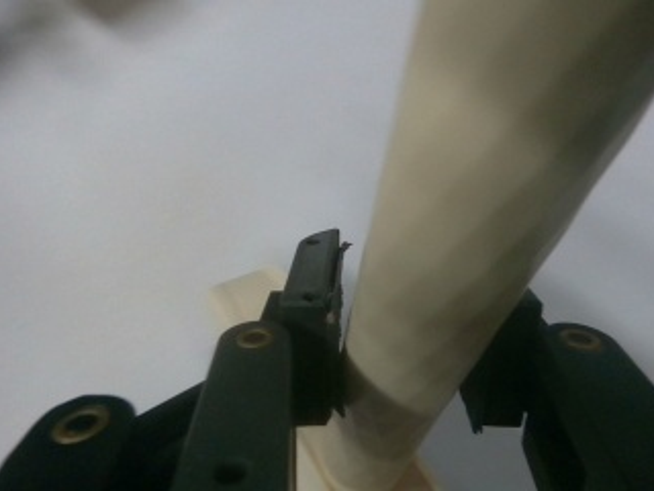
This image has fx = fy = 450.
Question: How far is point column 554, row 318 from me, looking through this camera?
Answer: 7.0 inches.

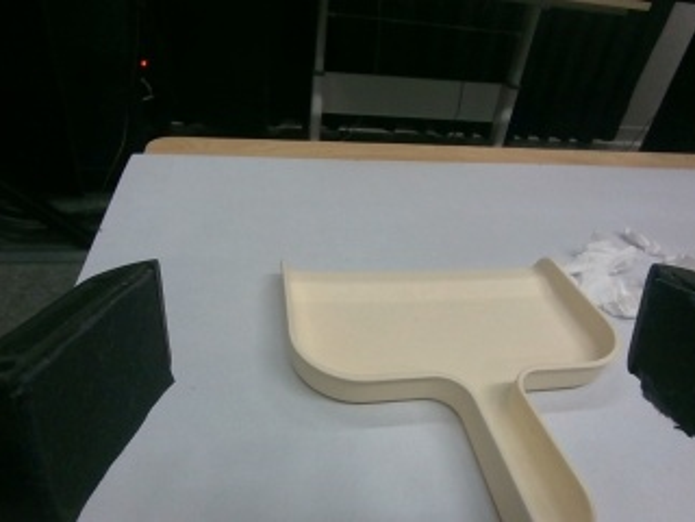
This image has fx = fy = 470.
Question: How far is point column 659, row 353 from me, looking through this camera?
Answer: 3.2 inches.

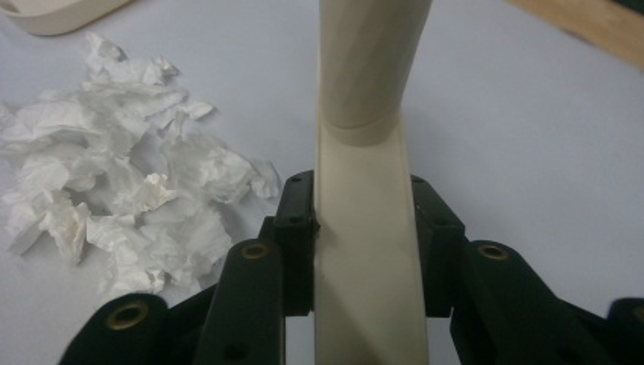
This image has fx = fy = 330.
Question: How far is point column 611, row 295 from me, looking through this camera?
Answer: 6.5 inches.

